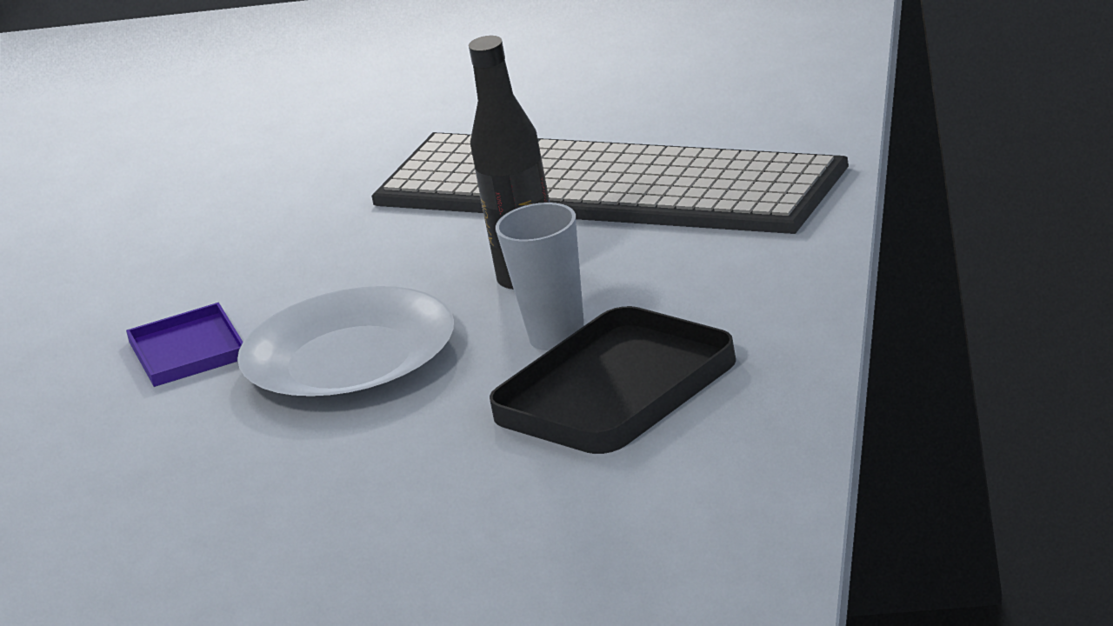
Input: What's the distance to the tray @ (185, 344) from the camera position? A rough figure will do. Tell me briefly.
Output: Approximately 365 cm.
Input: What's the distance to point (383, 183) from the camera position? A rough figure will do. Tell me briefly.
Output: Approximately 384 cm.
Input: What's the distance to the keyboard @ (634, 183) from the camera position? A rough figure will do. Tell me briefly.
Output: Approximately 375 cm.
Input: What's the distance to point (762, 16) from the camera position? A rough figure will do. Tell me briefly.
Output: Approximately 407 cm.
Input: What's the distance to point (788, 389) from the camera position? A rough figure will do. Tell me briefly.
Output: Approximately 340 cm.
